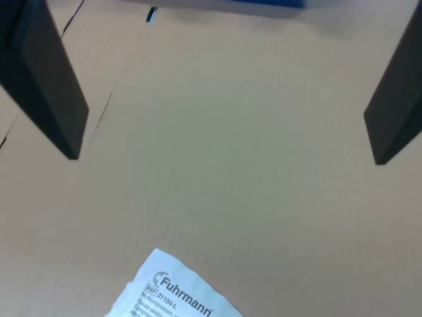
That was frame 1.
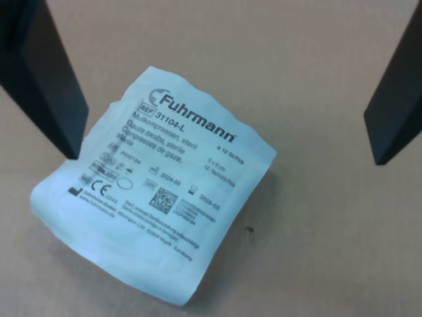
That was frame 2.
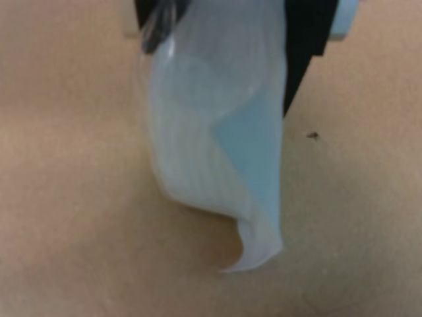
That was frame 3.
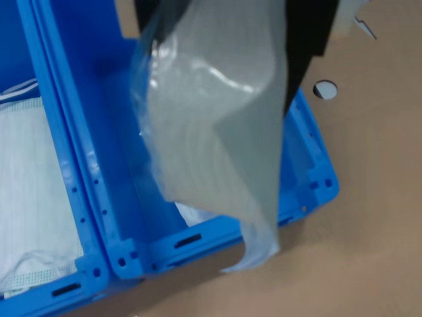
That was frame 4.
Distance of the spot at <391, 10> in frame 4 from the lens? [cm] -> 46.8 cm.
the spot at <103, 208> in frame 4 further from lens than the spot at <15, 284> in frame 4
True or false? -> False.
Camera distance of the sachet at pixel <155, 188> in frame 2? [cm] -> 15.2 cm.
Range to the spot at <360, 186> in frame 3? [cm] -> 12.7 cm.
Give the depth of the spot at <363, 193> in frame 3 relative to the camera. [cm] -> 12.6 cm.
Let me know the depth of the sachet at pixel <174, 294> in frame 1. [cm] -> 25.2 cm.
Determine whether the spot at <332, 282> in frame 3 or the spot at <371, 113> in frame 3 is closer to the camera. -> The spot at <332, 282> in frame 3.
